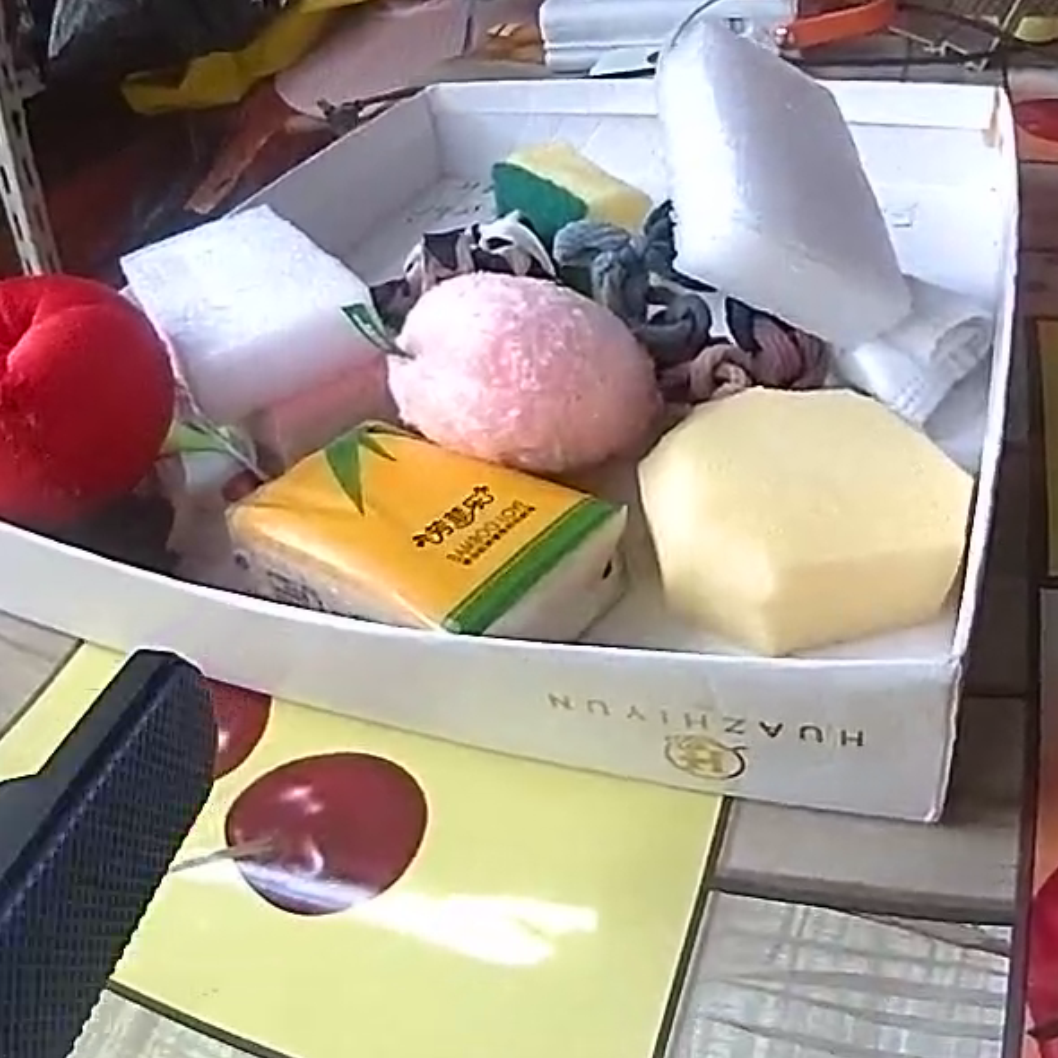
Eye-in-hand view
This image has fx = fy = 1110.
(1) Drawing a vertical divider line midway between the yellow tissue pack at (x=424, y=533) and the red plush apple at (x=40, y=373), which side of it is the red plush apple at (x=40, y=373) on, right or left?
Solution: Left
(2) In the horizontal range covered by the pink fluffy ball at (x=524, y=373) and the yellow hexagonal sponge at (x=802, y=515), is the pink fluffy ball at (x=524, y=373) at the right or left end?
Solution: Left
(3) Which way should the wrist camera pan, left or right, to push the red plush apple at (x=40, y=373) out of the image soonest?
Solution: Right
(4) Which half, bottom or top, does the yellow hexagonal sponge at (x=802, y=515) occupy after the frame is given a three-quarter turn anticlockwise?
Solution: Bottom
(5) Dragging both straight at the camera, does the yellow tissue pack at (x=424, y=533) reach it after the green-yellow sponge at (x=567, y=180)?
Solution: No
